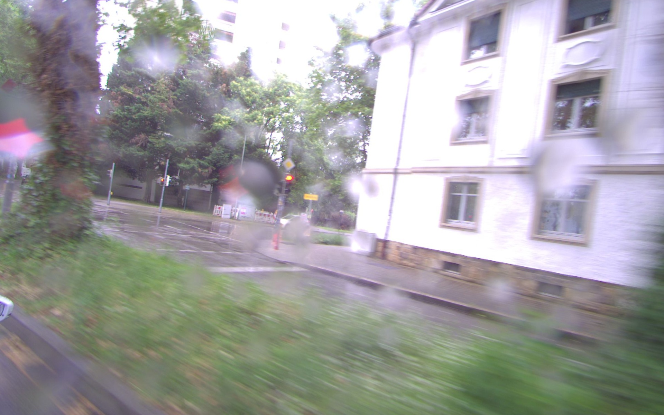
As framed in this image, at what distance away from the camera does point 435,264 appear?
1264 centimetres

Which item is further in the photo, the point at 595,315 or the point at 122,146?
the point at 122,146

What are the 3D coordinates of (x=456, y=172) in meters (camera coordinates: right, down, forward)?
(4.49, -1.56, 12.49)

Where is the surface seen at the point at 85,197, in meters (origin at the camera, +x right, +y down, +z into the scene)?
(-4.38, -0.32, 6.04)

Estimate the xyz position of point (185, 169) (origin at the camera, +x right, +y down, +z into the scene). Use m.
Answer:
(-13.90, -4.24, 31.99)

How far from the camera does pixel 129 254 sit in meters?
6.35

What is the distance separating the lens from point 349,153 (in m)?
24.9

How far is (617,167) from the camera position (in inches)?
358

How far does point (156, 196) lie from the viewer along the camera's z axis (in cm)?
4798

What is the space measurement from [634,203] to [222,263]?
1091 centimetres

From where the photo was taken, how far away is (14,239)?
5235mm

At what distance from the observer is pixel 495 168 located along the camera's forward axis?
11.4m

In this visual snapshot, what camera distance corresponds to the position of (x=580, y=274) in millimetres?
9519

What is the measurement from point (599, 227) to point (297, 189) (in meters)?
32.5

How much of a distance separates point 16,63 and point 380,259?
12.6 meters

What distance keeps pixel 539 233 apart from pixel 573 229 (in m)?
0.92

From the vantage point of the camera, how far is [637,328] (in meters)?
8.02

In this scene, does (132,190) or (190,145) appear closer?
(190,145)

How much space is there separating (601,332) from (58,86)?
11.1 metres

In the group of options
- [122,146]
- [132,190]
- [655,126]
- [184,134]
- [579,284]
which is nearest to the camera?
[655,126]

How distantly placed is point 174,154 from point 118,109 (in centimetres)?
722

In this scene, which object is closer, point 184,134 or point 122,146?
point 122,146

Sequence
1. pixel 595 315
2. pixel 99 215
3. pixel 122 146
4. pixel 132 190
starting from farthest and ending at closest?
pixel 132 190 > pixel 122 146 > pixel 595 315 > pixel 99 215
